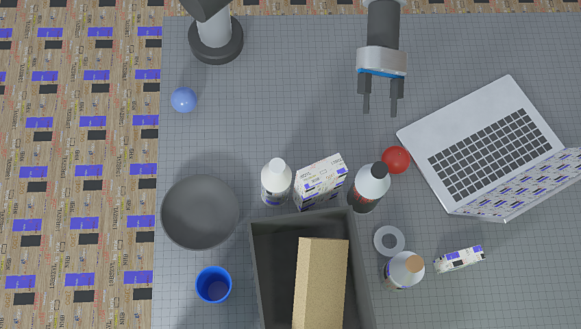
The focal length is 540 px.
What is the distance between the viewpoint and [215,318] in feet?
3.458

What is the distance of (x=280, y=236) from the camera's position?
1.112m

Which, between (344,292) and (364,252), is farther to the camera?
(364,252)

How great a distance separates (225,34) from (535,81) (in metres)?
0.727

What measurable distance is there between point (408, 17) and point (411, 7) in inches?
46.89

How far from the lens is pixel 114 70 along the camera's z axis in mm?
2245

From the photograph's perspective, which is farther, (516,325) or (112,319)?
(112,319)

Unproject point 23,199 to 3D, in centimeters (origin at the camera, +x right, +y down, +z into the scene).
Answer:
(-100.7, 13.1, 204.4)

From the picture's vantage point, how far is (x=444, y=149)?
118.6 cm

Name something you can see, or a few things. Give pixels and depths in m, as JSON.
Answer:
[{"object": "box", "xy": [459, 259], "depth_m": 1.038}, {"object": "bowl", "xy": [199, 212], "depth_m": 1.119}, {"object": "bottle", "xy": [401, 271], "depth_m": 0.962}]

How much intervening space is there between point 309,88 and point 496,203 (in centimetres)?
47.3

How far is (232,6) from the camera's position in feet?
7.807

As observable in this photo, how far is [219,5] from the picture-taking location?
1.058m

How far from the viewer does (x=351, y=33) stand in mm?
1289

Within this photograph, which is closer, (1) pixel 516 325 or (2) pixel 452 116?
(1) pixel 516 325

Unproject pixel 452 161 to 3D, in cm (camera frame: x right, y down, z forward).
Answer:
(35.2, -0.7, 117.6)

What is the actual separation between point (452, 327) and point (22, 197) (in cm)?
166.3

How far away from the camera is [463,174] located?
116.7 centimetres
